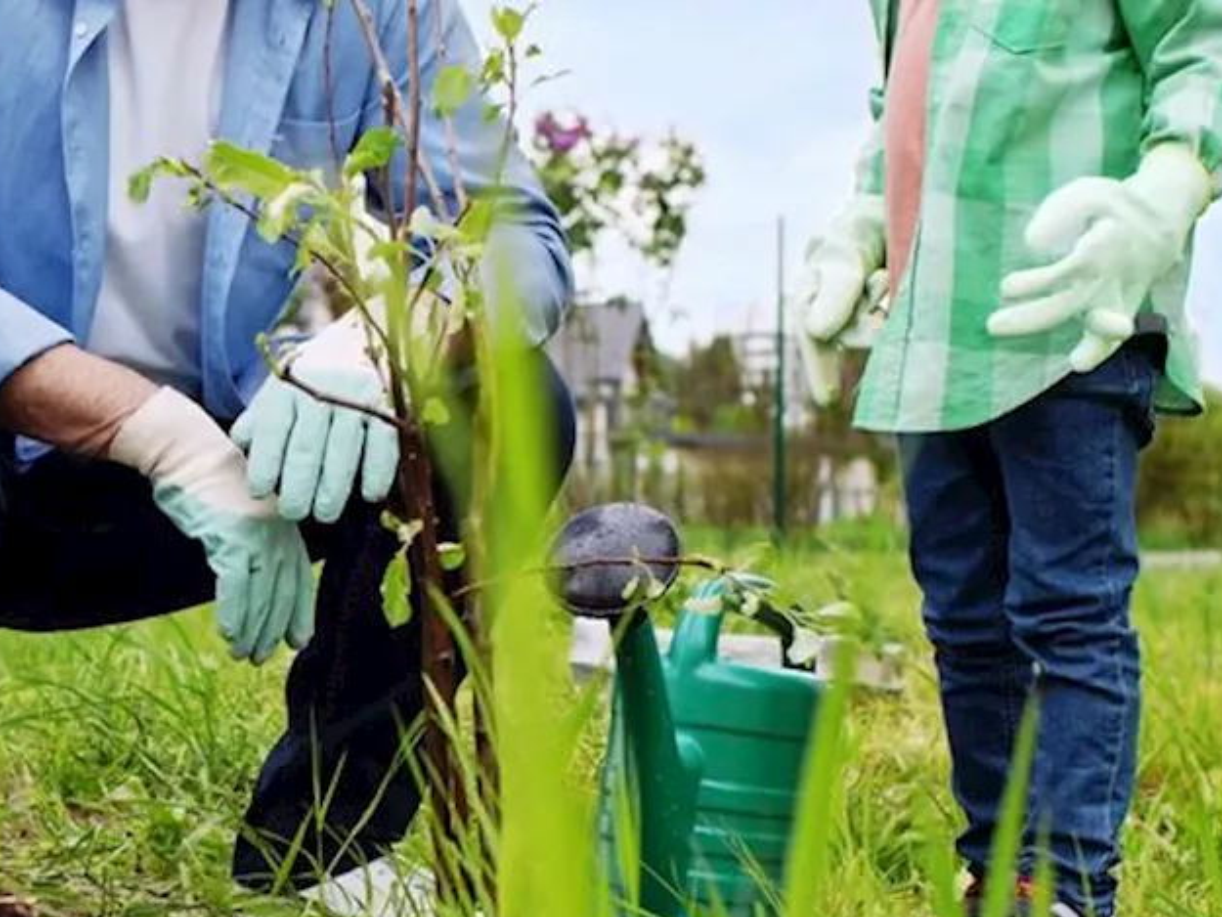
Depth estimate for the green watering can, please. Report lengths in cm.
Around 278 cm
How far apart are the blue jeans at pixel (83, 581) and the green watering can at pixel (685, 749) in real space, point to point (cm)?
Around 63 cm
